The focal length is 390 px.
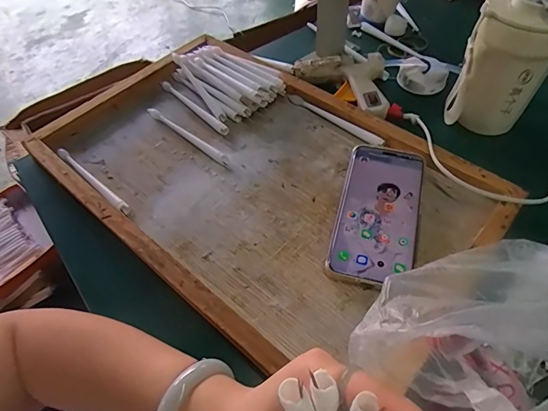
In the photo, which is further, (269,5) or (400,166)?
(269,5)

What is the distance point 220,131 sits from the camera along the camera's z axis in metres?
0.48

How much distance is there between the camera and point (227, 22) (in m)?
2.26

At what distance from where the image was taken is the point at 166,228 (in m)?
0.41

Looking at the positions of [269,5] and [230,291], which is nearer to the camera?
[230,291]

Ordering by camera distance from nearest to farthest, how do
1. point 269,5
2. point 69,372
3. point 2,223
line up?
point 69,372 → point 2,223 → point 269,5

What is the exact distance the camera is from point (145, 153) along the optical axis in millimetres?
471

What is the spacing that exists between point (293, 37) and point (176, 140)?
0.30 meters

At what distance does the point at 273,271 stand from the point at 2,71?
2.04 metres

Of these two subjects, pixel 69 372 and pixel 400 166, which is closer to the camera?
pixel 69 372

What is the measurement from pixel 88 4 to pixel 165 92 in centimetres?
224.0

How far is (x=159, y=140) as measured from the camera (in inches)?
19.01

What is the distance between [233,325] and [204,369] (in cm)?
7.1

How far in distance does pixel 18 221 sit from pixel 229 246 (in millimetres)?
1126

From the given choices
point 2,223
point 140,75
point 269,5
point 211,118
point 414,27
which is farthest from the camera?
point 269,5

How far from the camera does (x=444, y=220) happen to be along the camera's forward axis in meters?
0.40

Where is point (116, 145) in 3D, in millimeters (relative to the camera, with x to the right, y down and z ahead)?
(-194, -74, 486)

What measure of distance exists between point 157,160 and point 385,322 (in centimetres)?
32.4

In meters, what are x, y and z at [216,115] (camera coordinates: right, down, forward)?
(-0.072, -0.114, 0.496)

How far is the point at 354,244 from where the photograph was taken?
0.37 meters

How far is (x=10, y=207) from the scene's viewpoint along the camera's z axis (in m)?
1.22

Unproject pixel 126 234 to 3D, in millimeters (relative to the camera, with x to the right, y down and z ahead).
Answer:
(-143, 28, 381)

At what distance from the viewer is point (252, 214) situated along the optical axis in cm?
41.0
